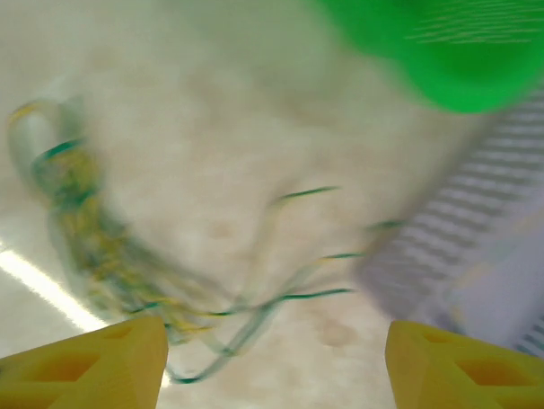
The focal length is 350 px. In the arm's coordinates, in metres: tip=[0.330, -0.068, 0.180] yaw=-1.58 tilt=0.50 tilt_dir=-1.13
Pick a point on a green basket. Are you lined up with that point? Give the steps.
Green basket: pixel (472, 47)
Spot straight below the gripper: (172, 209)
Gap right in the picture ~ 0.155 m
Gap up in the picture ~ 0.096 m
Picture right, in the arm's axes = (cos(yaw), sin(yaw)) = (cos(-1.58), sin(-1.58)) = (-0.009, -1.000)
Picture up, in the arm's axes = (-sin(yaw), cos(yaw)) = (1.000, -0.009)
Move = gap right * picture right + gap up * picture up = 0.155 * (-0.009, -1.000) + 0.096 * (1.000, -0.009) = (0.095, -0.156) m
Goal = tip + move = (0.330, -0.068) + (0.095, -0.156) = (0.425, -0.224) m
Distance to move = sqrt(0.095**2 + (-0.156)**2) = 0.183 m
Lined up (within 0.02 m)? 0.183 >= 0.02, so no
